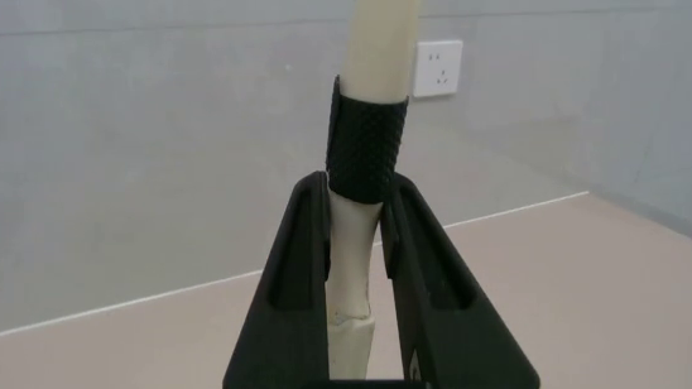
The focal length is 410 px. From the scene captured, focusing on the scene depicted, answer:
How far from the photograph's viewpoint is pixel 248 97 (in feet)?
1.503

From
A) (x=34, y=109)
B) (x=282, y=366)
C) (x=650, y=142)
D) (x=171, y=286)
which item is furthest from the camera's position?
(x=650, y=142)

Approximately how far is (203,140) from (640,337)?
53.3 centimetres

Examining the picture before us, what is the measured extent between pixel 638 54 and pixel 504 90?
0.247 m

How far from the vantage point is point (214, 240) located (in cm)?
51.2

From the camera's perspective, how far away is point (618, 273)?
0.556 metres

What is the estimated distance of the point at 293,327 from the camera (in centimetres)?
7.4

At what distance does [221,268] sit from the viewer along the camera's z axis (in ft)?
1.746

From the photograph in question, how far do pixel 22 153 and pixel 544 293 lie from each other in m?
0.606

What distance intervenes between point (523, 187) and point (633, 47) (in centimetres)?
25.5

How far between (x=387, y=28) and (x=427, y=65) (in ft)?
1.504

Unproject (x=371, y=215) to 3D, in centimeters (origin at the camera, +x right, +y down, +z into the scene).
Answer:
(0.7, 0.6, 10.9)

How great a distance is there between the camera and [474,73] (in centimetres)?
55.3

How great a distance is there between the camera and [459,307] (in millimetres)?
82

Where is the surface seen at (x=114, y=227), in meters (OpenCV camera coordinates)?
(-0.265, 0.038, 0.456)

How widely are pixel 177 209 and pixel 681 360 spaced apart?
0.573 metres

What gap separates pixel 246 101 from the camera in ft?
1.504

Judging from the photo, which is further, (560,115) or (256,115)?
(560,115)

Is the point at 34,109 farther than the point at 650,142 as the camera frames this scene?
No

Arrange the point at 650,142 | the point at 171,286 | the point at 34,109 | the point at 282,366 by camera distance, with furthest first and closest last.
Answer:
1. the point at 650,142
2. the point at 171,286
3. the point at 34,109
4. the point at 282,366

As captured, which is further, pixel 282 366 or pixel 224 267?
pixel 224 267

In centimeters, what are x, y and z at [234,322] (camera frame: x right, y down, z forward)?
(-13.3, 15.2, 47.7)

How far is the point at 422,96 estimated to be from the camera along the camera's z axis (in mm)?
544
